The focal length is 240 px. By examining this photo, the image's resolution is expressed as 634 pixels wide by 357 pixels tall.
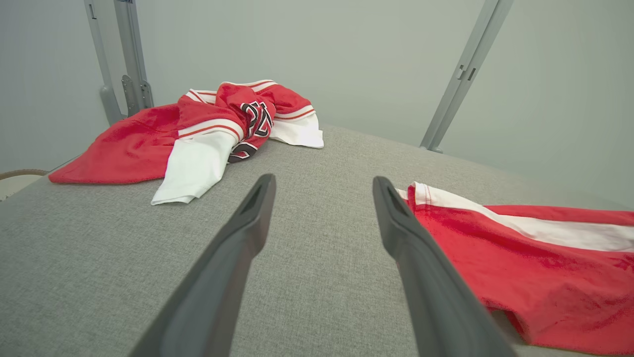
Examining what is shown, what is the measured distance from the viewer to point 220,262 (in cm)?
6.5

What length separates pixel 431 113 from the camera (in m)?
0.718

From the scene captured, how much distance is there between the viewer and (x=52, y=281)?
0.547ft

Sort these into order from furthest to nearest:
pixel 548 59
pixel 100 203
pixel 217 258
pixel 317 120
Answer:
pixel 548 59
pixel 317 120
pixel 100 203
pixel 217 258

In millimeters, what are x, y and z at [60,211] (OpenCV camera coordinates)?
(-237, 39, 211)

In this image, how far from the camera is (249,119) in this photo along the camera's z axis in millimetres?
299

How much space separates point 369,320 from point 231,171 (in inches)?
8.33

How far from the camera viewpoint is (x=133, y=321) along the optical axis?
15.9cm

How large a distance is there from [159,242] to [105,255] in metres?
0.039

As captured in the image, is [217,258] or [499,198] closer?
[217,258]

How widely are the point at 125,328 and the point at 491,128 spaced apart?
90.3 centimetres

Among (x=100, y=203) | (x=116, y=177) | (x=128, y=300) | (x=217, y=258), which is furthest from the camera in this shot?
(x=116, y=177)

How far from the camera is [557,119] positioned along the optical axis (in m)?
0.680

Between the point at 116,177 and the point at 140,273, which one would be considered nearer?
the point at 140,273

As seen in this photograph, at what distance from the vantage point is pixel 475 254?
238 millimetres

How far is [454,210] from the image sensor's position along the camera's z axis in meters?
0.262

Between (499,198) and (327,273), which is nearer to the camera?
(327,273)

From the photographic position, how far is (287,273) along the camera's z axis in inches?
7.93

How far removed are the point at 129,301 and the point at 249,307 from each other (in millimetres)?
86

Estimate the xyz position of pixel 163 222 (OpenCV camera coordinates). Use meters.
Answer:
(-0.141, 0.048, 0.220)

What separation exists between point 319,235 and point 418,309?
17.7 centimetres

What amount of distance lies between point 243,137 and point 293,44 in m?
0.486

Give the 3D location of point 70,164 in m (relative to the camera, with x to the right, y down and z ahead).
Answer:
(-0.272, -0.005, 0.255)
